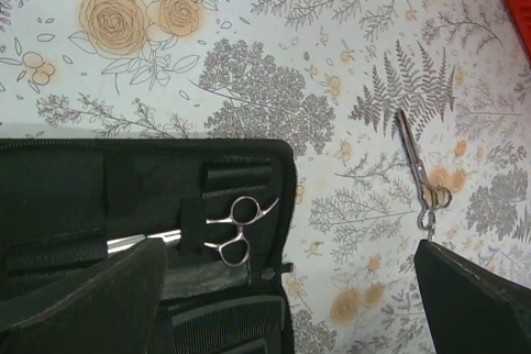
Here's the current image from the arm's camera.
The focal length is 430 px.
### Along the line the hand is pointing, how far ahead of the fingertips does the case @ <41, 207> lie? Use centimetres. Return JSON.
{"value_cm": 7.0}

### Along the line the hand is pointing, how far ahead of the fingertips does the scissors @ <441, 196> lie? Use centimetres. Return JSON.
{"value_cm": 23.8}

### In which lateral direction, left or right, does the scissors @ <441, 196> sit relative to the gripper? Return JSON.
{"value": "right"}

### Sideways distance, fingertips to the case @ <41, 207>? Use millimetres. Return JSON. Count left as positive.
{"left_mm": 144}

